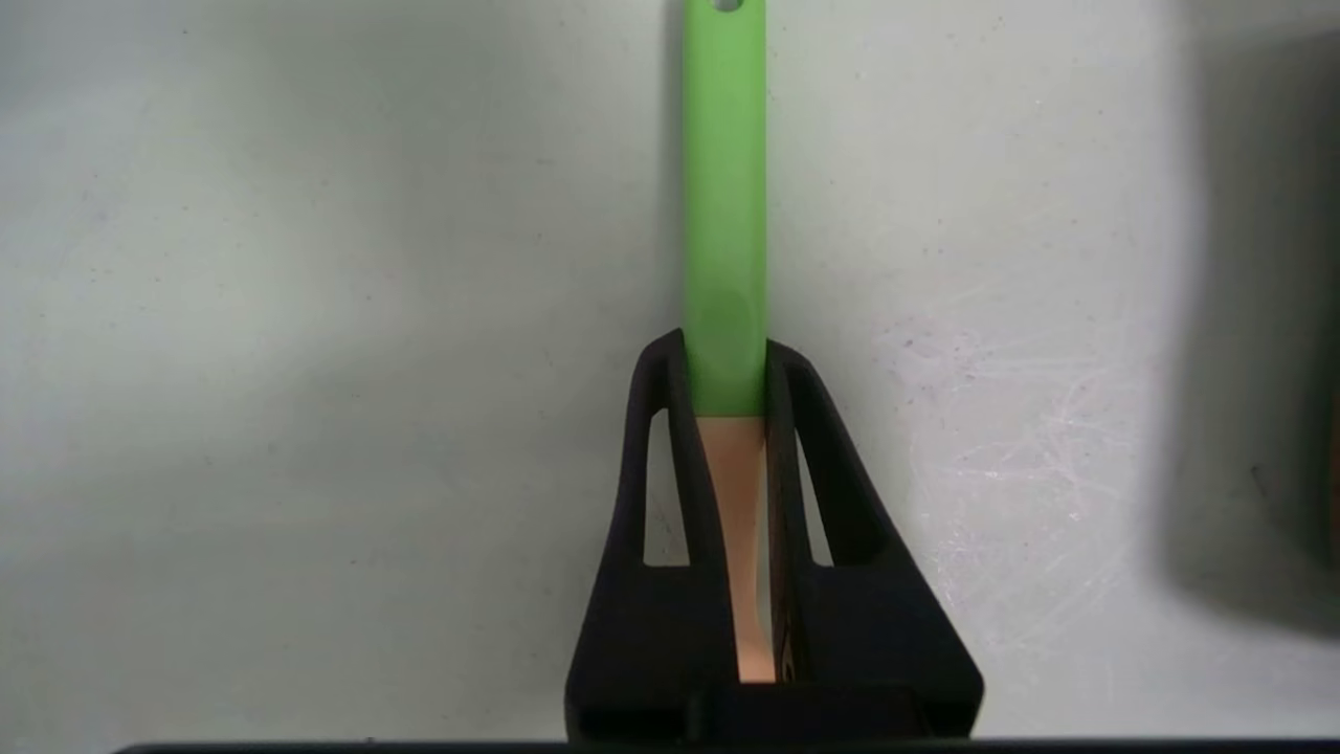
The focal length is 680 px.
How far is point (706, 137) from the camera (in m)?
0.108
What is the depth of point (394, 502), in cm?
13.4
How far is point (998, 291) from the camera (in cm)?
12.1
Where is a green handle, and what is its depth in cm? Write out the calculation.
Pixel: (723, 32)
Edges: (685, 208), (766, 207)
Span in pixels = sqrt((766 - 685)^2 + (208 - 207)^2) = 81 px
Real span ≈ 1.3 cm
Distance from the camera = focal length * real span / span in pixels = 680 * 1.3 / 81 = 10.9 cm
